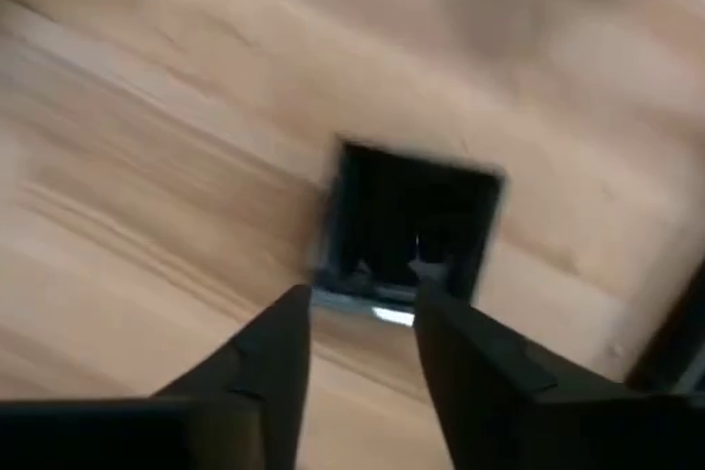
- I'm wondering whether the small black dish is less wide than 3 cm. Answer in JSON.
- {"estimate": false}
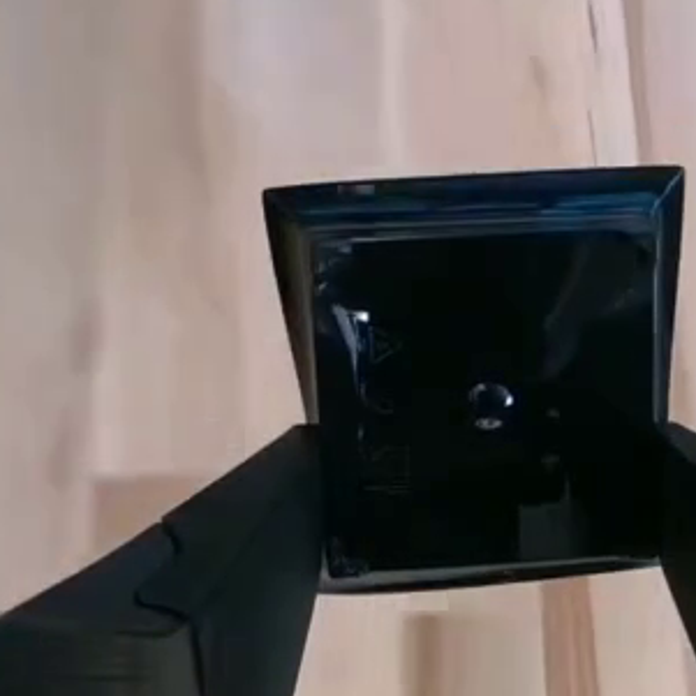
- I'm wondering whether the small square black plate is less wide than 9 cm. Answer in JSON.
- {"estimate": true}
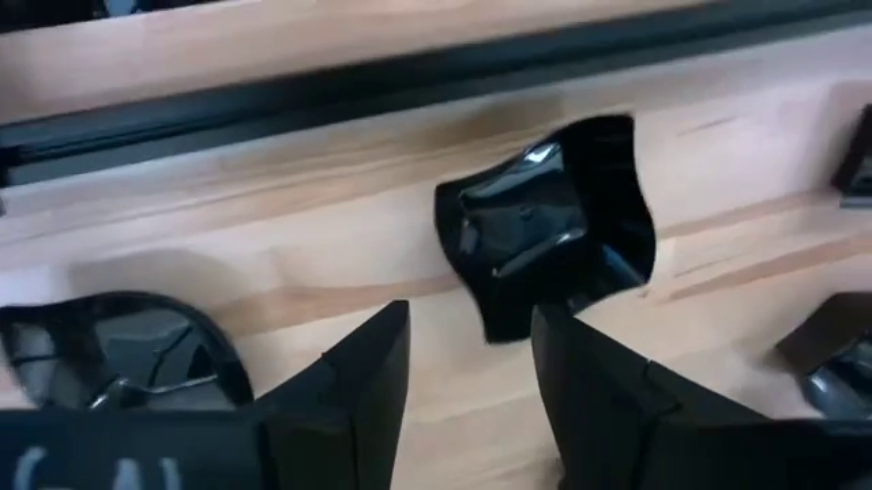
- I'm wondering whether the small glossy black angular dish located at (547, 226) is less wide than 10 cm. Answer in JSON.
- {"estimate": true}
